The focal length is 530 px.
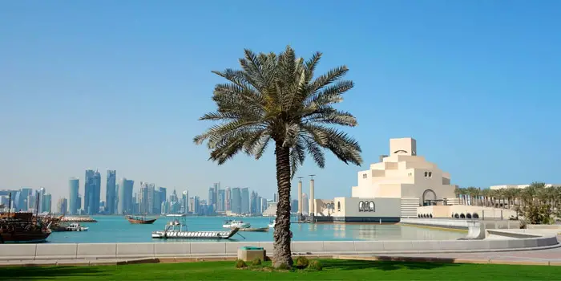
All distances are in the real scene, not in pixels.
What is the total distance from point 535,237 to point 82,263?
93.5 feet

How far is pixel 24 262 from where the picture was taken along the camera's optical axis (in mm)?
22312

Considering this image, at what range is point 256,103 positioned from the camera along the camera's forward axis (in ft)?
71.5

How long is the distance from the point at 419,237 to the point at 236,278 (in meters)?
62.8

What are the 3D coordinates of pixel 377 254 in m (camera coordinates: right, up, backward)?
(5.04, -5.96, -27.58)

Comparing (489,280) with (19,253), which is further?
(19,253)

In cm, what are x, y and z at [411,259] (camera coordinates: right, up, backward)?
(589, -535, -2377)

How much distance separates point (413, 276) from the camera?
1753cm

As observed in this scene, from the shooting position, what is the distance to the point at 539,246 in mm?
31391

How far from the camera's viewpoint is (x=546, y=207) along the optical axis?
2933 inches

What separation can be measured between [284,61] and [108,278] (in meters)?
10.3

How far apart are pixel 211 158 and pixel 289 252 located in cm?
518

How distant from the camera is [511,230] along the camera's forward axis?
43781mm

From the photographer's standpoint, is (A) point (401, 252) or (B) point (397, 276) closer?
(B) point (397, 276)

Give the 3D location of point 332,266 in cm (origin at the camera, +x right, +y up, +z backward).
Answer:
(214, -511, -2155)

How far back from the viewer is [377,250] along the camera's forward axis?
28359 mm

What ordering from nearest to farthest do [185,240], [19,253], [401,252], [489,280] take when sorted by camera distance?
[489,280], [19,253], [401,252], [185,240]

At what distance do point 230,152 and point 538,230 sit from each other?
136 feet

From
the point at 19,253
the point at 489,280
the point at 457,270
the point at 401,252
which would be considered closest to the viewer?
the point at 489,280

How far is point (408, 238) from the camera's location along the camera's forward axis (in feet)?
225

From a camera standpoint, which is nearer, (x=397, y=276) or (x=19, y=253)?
(x=397, y=276)

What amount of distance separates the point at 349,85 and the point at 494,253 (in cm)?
1339

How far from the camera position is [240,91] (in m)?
22.0
